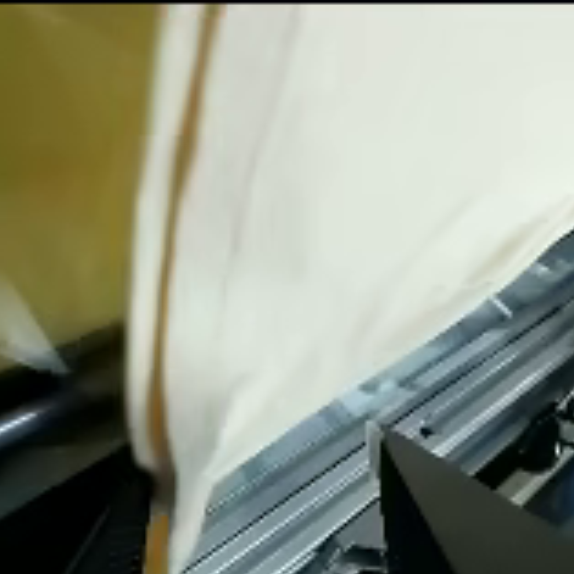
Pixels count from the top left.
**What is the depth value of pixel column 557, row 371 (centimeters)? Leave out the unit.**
47.2

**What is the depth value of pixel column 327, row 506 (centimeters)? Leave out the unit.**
32.9

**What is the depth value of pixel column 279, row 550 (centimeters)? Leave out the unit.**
32.6

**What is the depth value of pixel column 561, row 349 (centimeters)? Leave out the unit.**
45.2

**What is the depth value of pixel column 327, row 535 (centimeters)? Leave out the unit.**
34.0

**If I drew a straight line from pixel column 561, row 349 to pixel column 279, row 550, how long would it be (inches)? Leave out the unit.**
7.9

